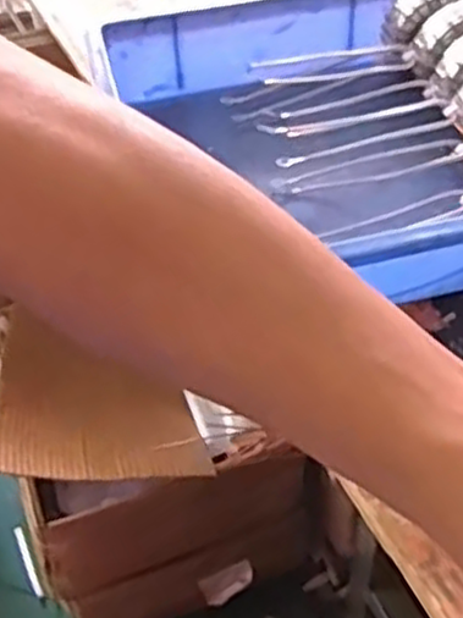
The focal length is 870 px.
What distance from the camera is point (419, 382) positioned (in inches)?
9.74

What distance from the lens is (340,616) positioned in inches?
47.41

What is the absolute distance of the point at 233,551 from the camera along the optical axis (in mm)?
1129

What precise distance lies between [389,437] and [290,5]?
0.52 metres

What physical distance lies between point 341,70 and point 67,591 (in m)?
0.70

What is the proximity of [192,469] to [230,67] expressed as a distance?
1.510 feet

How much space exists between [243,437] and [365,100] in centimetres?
51.1

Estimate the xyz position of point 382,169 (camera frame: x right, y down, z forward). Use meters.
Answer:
(0.111, -0.103, 0.627)

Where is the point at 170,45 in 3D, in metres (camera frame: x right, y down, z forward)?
(-0.048, -0.209, 0.678)

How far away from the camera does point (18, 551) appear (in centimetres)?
128.9

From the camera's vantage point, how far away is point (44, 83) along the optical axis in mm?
259

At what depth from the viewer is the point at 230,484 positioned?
101.5 centimetres

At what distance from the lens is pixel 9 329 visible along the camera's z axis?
111.2 centimetres

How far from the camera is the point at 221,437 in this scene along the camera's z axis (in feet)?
3.45

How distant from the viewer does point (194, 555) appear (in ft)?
3.63

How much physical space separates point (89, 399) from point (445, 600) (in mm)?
659

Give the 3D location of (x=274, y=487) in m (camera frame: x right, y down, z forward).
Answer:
(0.051, 0.209, 1.052)
